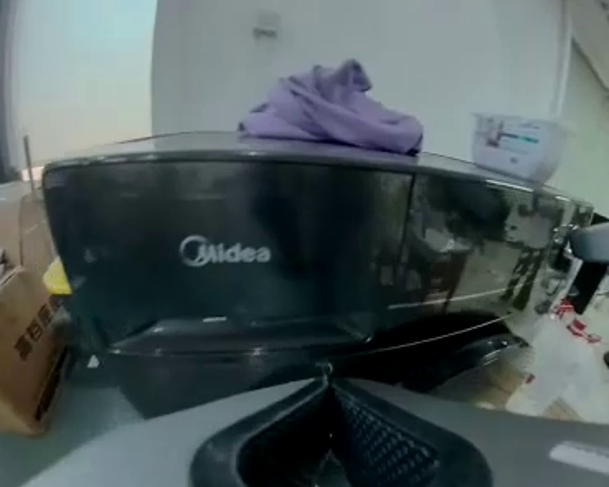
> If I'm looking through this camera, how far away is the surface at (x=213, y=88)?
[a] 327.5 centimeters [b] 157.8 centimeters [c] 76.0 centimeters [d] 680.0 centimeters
[c] 76.0 centimeters
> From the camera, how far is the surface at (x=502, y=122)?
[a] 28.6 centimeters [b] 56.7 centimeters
[a] 28.6 centimeters
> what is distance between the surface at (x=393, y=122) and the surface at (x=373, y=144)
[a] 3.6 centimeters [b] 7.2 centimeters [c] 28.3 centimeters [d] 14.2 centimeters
[a] 3.6 centimeters
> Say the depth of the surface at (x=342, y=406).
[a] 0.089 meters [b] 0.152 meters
[a] 0.089 meters
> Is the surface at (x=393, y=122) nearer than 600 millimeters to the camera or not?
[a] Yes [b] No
[a] Yes
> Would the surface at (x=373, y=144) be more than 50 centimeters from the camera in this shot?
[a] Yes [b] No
[b] No
